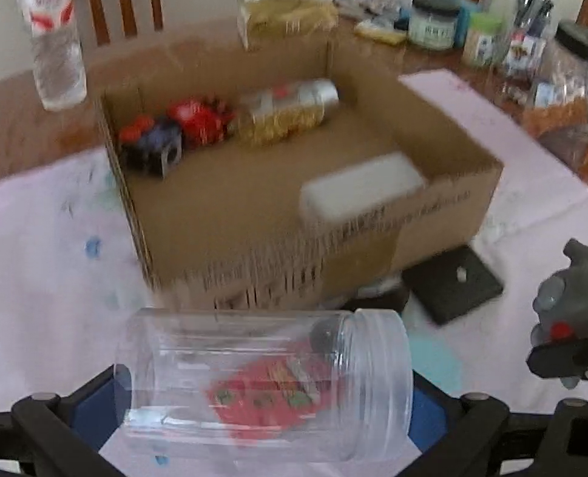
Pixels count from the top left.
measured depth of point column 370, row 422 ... 0.12 m
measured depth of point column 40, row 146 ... 0.43 m
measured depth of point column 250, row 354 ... 0.13 m
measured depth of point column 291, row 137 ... 0.41 m
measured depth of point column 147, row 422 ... 0.12 m
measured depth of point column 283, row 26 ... 0.56 m
